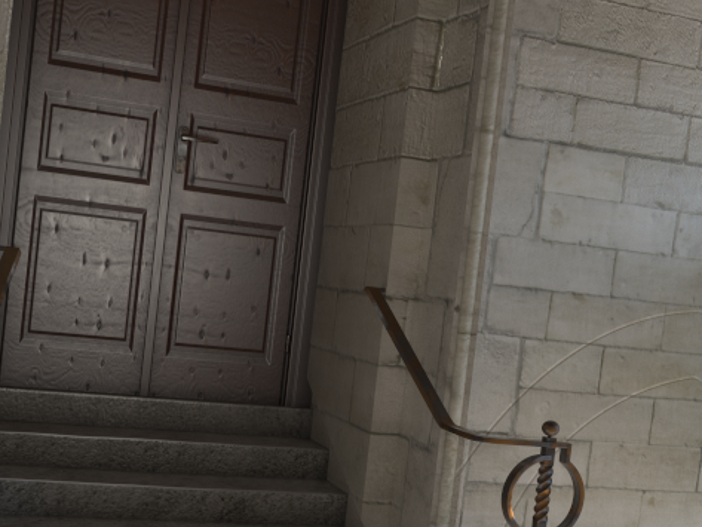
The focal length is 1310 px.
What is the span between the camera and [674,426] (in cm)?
372

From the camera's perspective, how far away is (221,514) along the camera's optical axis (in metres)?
3.99

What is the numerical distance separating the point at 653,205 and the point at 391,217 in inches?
30.4

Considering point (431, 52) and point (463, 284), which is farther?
point (431, 52)

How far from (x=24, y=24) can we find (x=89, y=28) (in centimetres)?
20

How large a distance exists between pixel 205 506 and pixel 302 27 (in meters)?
1.68

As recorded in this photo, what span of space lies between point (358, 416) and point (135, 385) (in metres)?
0.88

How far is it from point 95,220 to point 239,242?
47cm

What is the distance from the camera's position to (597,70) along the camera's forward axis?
3615 millimetres

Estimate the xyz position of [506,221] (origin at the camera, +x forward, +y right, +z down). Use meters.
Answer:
(3.55, 0.42, -0.11)

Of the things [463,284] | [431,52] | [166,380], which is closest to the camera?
[463,284]

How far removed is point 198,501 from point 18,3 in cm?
166

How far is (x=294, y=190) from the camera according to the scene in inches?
181

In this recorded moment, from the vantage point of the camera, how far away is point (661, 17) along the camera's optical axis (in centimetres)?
367

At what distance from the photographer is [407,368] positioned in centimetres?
360

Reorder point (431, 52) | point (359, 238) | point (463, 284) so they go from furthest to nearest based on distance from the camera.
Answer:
point (359, 238) → point (431, 52) → point (463, 284)

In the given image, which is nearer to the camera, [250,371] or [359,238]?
[359,238]

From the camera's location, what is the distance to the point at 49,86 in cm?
438

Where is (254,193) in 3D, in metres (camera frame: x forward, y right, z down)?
(4.58, -0.32, -0.24)

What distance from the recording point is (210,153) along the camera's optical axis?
453 centimetres

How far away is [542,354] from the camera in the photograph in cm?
359

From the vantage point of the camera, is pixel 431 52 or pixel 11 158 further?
pixel 11 158

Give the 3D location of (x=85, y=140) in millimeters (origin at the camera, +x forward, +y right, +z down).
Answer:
(4414, -849, -394)
